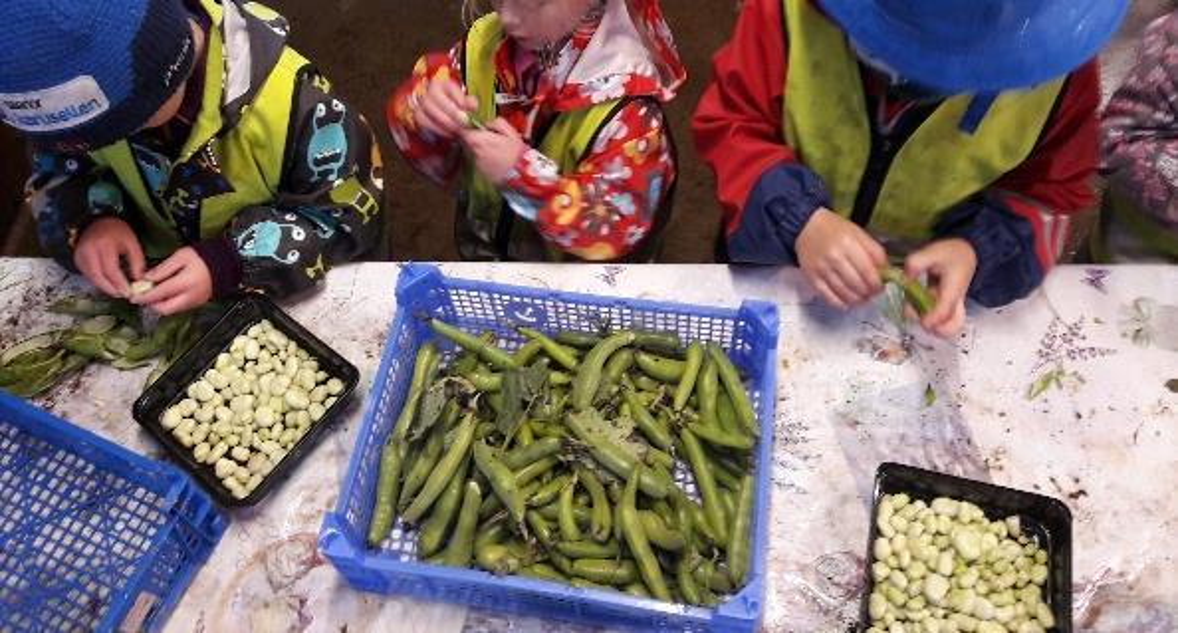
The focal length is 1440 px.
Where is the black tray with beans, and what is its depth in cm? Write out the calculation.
Location: (246, 401)
Edges: (175, 459), (322, 342)
Size in the image = sqrt((322 - 175)**2 + (459 - 342)**2) = 188 px
Actual size ~ 13.6 cm
Distance = focal length * actual size / size in the image = 1440 * 13.6 / 188 = 104.2 cm
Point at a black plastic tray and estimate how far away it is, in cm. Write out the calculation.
Location: (207, 358)
Edges: (159, 441), (322, 342)
Size in the image = sqrt((322 - 159)**2 + (441 - 342)**2) = 191 px
Actual size ~ 13.9 cm
Distance = focal length * actual size / size in the image = 1440 * 13.9 / 191 = 104.8 cm
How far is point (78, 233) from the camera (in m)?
1.107
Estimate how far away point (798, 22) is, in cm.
101.4
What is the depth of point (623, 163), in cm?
108.9
